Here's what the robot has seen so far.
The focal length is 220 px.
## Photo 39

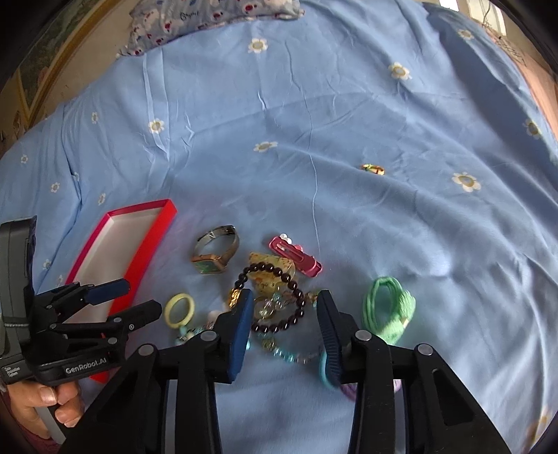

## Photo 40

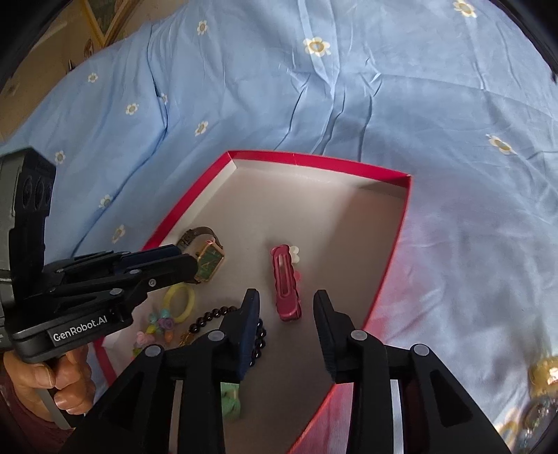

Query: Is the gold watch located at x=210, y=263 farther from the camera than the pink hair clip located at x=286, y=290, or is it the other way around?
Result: the gold watch
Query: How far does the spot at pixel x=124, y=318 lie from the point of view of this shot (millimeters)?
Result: 77 millimetres
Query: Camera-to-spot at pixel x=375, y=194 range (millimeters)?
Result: 171 millimetres
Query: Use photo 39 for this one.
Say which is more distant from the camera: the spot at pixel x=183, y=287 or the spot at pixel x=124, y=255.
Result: the spot at pixel x=124, y=255
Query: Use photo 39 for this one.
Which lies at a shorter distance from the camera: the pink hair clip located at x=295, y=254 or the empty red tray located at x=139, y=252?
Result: the pink hair clip
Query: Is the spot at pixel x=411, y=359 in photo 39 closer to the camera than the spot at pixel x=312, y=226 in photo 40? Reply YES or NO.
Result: YES
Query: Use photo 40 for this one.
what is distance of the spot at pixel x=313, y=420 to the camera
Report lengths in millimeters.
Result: 77 millimetres
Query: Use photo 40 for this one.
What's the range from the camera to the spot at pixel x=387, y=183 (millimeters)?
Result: 162 millimetres
